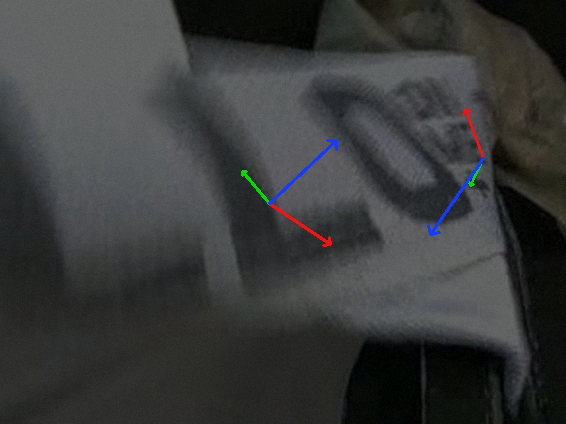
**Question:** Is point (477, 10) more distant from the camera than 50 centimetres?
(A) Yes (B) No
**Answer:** A

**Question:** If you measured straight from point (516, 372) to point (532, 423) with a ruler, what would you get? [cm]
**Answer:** 0.5 centimetres.

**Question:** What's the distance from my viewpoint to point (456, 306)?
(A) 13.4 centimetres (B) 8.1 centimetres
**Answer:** B

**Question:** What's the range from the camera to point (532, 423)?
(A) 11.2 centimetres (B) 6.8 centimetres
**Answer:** B

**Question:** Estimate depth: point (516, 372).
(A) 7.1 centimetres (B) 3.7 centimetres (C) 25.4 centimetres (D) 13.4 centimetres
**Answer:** A

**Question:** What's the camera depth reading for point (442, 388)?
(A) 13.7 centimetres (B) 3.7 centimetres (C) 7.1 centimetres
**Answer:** C

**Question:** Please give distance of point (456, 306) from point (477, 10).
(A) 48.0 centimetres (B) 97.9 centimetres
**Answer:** B

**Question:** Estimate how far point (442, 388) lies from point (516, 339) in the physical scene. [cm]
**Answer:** 0.8 centimetres.

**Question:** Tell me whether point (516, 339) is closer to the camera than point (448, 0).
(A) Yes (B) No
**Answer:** A

